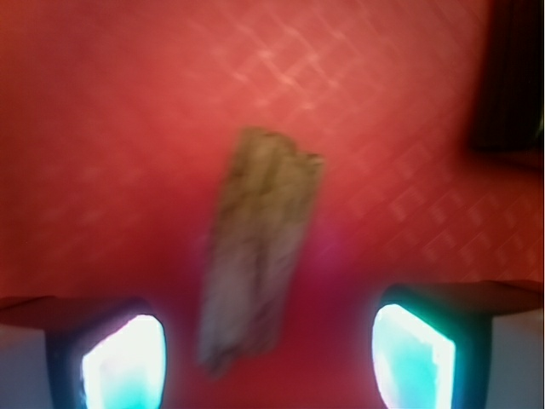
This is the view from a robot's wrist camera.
Seen from the camera, the flat grey-brown wood chip seen at 256,255 lies at a depth of 7.3 cm.
Seen from the camera, the point at 280,173 lies at a depth of 7.0 cm.
Seen from the camera, the point at 15,134 lies at a depth of 6.9 cm.
